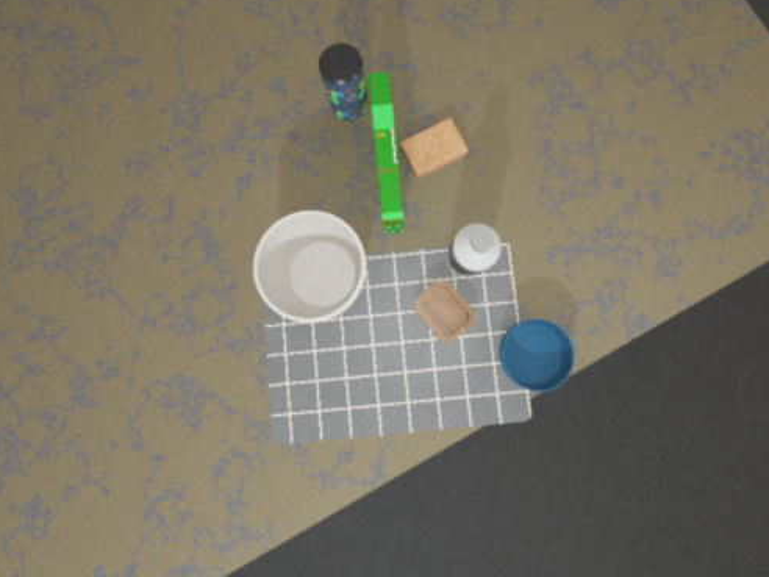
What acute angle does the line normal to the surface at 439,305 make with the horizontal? 90°
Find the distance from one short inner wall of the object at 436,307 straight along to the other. 7.2 cm
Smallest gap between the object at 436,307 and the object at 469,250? 2.2 cm
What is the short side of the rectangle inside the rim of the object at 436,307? 5.4 cm
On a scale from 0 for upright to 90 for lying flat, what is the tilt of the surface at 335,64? 90°
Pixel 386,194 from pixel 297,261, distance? 19.9 cm
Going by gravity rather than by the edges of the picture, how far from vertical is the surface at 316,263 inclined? 90°
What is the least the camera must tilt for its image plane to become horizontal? 5°
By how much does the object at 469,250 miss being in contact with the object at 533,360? 9.8 cm
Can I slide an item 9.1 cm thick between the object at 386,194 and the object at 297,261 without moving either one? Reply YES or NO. NO
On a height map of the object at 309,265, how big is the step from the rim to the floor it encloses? 10.2 cm
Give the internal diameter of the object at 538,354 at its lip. 10.7 cm
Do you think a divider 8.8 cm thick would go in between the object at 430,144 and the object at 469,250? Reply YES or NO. YES
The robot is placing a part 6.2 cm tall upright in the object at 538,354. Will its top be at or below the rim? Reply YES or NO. NO
